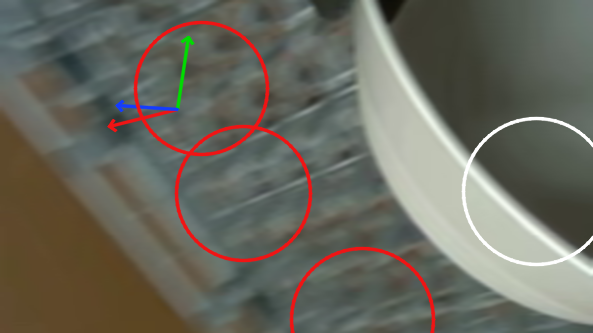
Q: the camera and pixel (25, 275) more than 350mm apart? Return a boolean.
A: True
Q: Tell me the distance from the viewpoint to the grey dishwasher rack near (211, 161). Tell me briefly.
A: About 531mm from the camera.
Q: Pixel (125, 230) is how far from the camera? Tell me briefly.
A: 573mm.
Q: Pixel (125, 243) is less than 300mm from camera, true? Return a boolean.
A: False
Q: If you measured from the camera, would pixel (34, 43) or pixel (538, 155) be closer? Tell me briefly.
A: pixel (538, 155)
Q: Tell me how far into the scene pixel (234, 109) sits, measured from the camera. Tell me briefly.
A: Maybe 491mm.
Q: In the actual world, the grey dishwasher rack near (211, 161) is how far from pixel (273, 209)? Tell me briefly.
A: 70mm
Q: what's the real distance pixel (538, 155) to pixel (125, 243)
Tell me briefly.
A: My estimate is 512mm.
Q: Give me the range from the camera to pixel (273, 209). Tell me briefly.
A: Roughly 534mm from the viewpoint.
